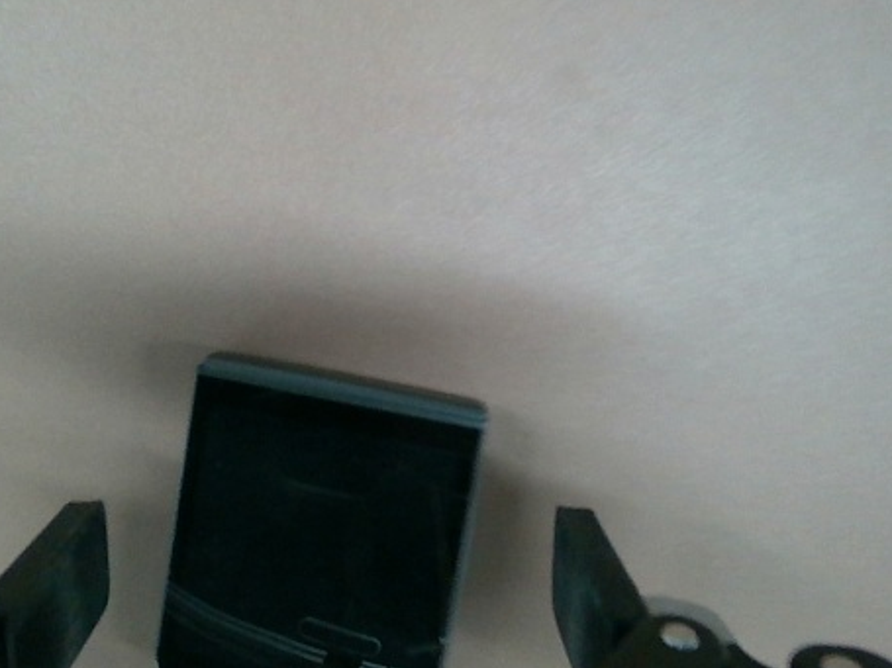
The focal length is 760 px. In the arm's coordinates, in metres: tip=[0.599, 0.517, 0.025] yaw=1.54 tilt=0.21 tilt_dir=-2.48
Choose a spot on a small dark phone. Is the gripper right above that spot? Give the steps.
Small dark phone: pixel (328, 480)
Where the gripper would land: (348, 505)
Error right in the picture ≈ -0.004 m
Error up in the picture ≈ 0.006 m
Picture right, in the arm's axes = (cos(yaw), sin(yaw)) = (cos(1.54), sin(1.54)) = (0.031, 1.000)
Picture up, in the arm's axes = (-sin(yaw), cos(yaw)) = (-1.000, 0.031)
Move = error right × picture right + error up × picture up = -0.004 × (0.031, 1.000) + 0.006 × (-1.000, 0.031) = (-0.006, -0.004) m
Target = tip + move = (0.599, 0.517) + (-0.006, -0.004) = (0.593, 0.513) m
Distance to move = √((-0.006)² + (-0.004)²) = 0.007 m
Lined up (within 0.02 m)? 0.007 < 0.02, so yes
